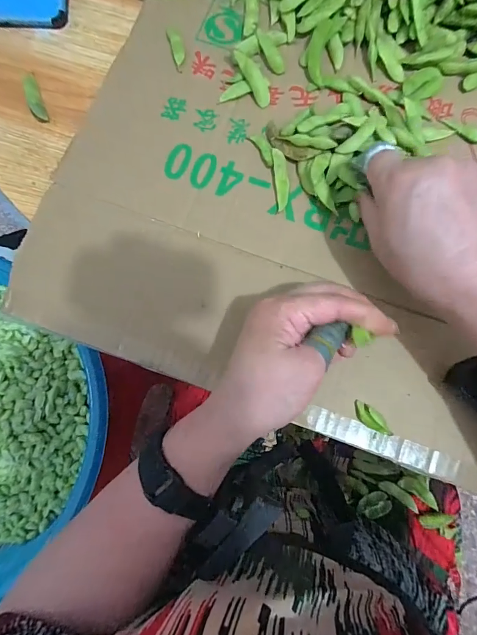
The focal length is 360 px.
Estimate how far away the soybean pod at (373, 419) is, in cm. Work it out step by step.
Edge pixels: (354, 406), (392, 433)
Actual size ≈ 3.5 cm
Size in pixels = sqrt((392 - 354)^2 + (433 - 406)^2) = 47 px
Depth = focal length * actual size / size in pixels = 360 * 3.5 / 47 = 26.8 cm
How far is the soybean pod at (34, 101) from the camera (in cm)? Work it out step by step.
Edge pixels: (26, 74), (42, 122)
Actual size ≈ 4.6 cm
Size in pixels = sqrt((42 - 26)^2 + (122 - 74)^2) = 51 px
Depth = focal length * actual size / size in pixels = 360 * 4.6 / 51 = 32.5 cm
